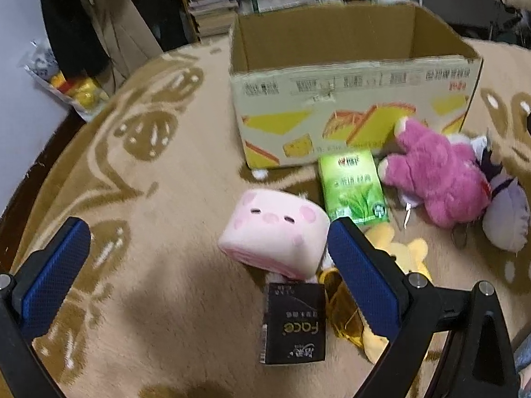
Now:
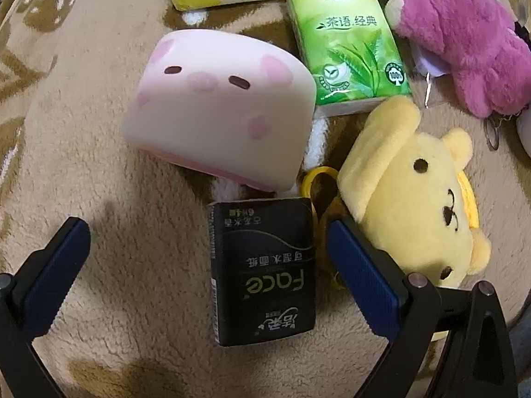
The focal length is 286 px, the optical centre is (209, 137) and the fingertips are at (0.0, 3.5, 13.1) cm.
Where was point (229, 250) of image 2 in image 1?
[276, 307]
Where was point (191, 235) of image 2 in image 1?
[250, 306]
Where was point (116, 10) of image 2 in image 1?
[205, 159]
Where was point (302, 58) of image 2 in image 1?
[324, 203]
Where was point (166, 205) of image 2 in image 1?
[236, 287]
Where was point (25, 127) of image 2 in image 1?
[129, 228]
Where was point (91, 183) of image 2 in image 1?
[186, 270]
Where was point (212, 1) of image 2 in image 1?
[272, 164]
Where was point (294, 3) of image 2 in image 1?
[322, 169]
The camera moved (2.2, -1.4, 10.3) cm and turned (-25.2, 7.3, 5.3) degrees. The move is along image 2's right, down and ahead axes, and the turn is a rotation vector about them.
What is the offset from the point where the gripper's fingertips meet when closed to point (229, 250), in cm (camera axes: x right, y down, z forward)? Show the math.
Match in image 1: (276, 307)
Lens distortion: too large to triangulate
Depth: about 10.6 cm
Right of the camera: about 0.8 cm
Down from the camera: about 4.5 cm
Offset = (right, down, depth) - fingertips = (0.8, 4.5, 10.6) - (0.0, 3.5, 13.1) = (0.8, 1.0, -2.5) cm
If I closed now, would that point be between the fingertips? maybe
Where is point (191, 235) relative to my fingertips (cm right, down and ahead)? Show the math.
Match in image 1: (250, 306)
Lens distortion: too large to triangulate
Depth: about 13.7 cm
Right of the camera: about -0.9 cm
Down from the camera: about 4.9 cm
Offset = (right, down, depth) - fingertips = (-0.9, 4.9, 13.7) - (0.0, 3.5, 13.1) = (-0.9, 1.4, 0.6) cm
If I closed now, would that point be between the fingertips? maybe
